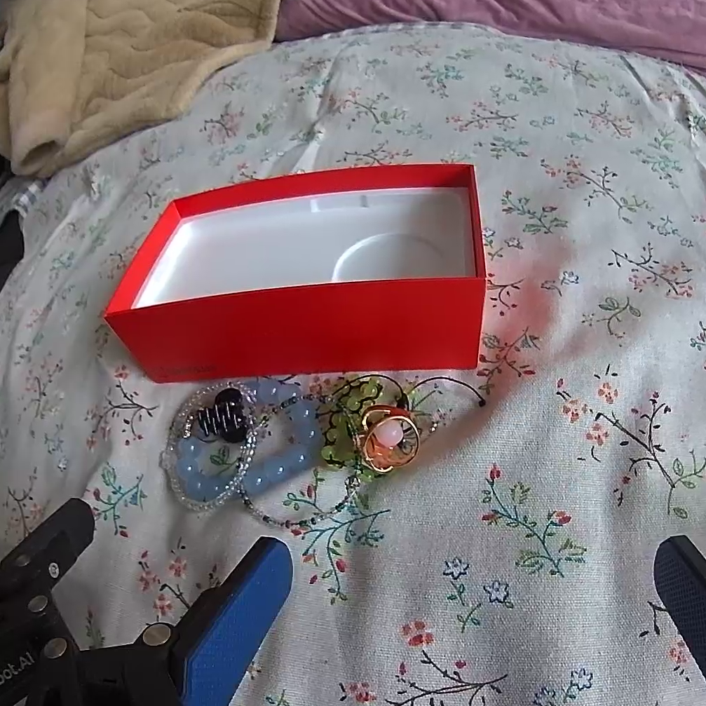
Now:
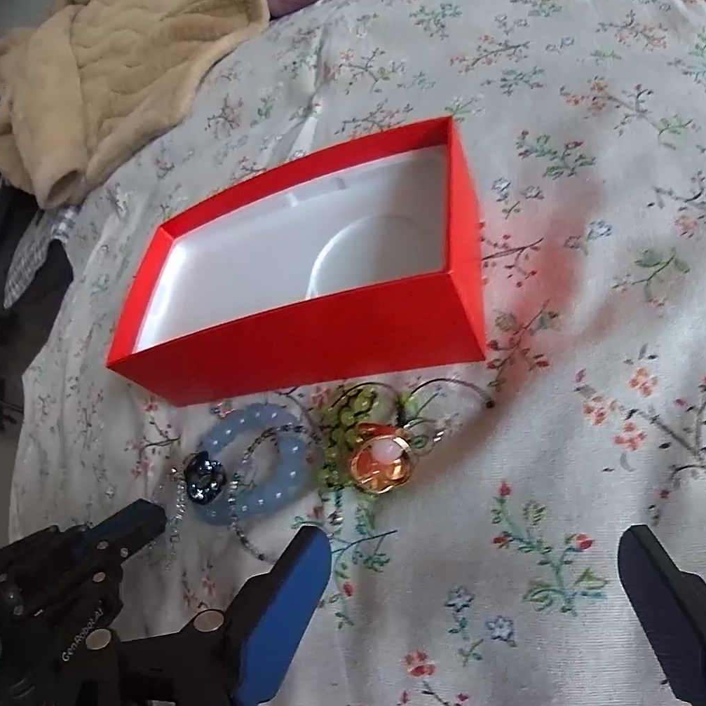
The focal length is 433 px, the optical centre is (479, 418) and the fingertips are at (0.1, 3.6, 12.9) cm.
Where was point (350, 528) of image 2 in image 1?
[342, 509]
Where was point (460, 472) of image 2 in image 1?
[455, 457]
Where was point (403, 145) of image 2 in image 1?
[426, 180]
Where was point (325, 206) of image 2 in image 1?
[346, 217]
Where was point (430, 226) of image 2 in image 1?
[449, 248]
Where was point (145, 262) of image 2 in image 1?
[154, 230]
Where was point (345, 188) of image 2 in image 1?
[366, 206]
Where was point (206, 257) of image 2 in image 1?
[215, 240]
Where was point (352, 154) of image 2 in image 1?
[380, 178]
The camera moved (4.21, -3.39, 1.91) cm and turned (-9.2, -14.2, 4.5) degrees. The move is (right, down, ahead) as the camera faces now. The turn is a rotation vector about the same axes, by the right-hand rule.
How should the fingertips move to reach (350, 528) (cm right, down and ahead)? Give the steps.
Same point in image 1: (342, 509)
Lens distortion: small
With the camera's turn undone = (342, 509) rotated by (9.2, 14.2, -4.5) degrees = (460, 441)
Shift in x = 460 - 350 = 110 px
Pixels from centre = 460 - 479 = -19 px
Depth = (focal length * move right - pixels from centre * move ahead) / shift = (433 * 4.21 - (-19) * 1.91) / 110 = (1822.93 - (-36.29)) / 110 = 1859.22 / 110 = 16.9 cm
Right of the camera: about -5.3 cm
Down from the camera: about 4.5 cm
Offset = (right, down, depth) - fingertips = (-5.3, 4.5, 16.9) - (0.1, 3.6, 12.9) = (-5.4, 0.9, 4.0) cm
Would closing now pinch that exact spot? no
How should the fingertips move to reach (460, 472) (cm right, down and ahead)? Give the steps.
Same point in image 1: (455, 457)
Lens distortion: small
With the camera's turn undone = (455, 457) rotated by (9.2, 14.2, -4.5) degrees = (564, 385)
Shift in x = 564 - 460 = 104 px
Pixels from centre = 564 - 479 = 85 px
Depth = (focal length * move right - pixels from centre * move ahead) / shift = (433 * 4.21 - 85 * 1.91) / 104 = (1822.93 - 162.35) / 104 = 1660.58 / 104 = 16.0 cm
Right of the camera = (x - centre x) * depth / focal length = (460 - 479) * 16.0 / 433 = -0.7 cm
Down from the camera = (y - centre y) * depth / focal length = (472 - 418) * 16.0 / 433 = 2.0 cm
Offset = (right, down, depth) - fingertips = (-0.7, 2.0, 16.0) - (0.1, 3.6, 12.9) = (-0.8, -1.6, 3.1) cm
Would closing now pinch that exact spot? no
